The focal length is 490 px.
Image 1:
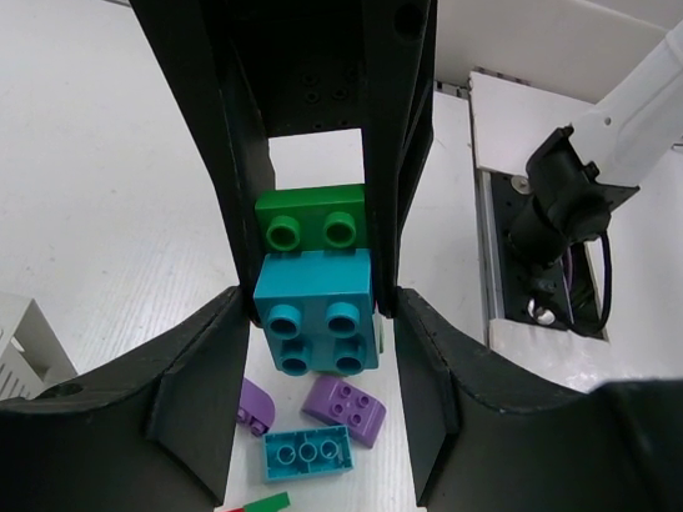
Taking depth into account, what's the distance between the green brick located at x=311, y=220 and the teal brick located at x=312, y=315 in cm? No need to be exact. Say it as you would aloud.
Three centimetres.
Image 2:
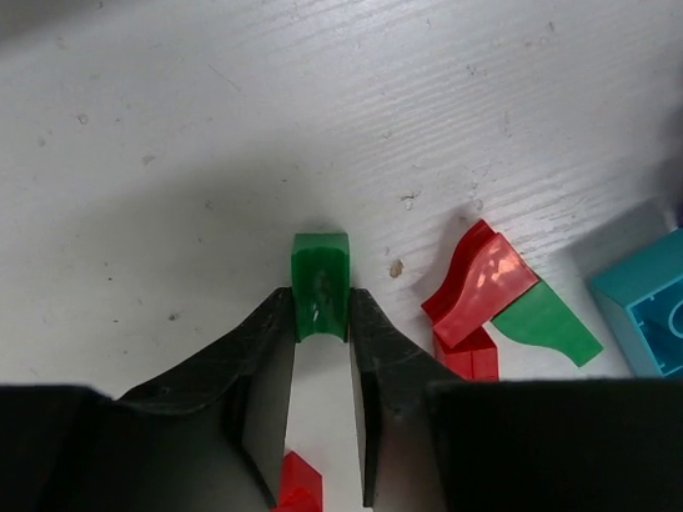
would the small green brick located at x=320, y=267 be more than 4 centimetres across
Nope.
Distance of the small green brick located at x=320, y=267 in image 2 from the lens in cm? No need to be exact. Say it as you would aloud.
Fourteen centimetres.
